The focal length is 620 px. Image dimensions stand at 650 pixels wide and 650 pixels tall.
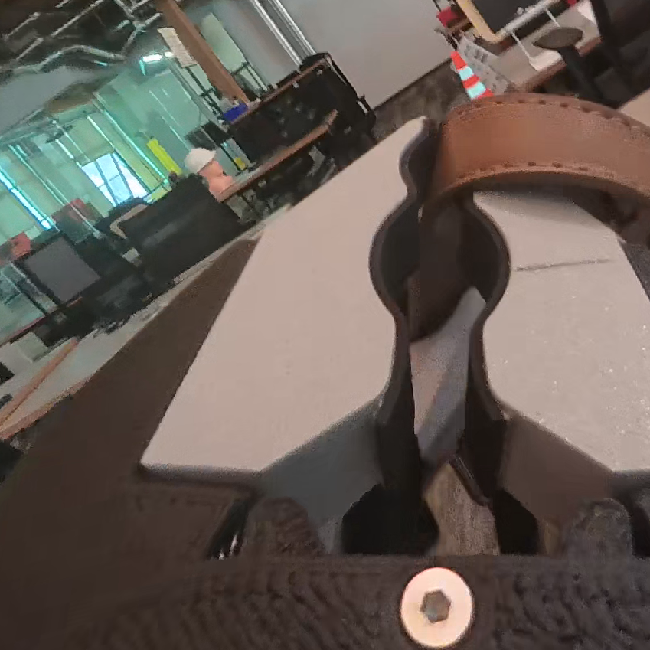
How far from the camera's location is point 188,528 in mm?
69

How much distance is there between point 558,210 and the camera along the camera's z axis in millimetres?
96

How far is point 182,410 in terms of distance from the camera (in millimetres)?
79

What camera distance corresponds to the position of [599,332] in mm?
77

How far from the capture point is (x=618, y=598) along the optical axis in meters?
0.054

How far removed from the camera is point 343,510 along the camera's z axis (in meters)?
0.082

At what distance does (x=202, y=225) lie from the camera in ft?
10.739

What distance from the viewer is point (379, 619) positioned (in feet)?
0.186

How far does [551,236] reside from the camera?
0.091 metres
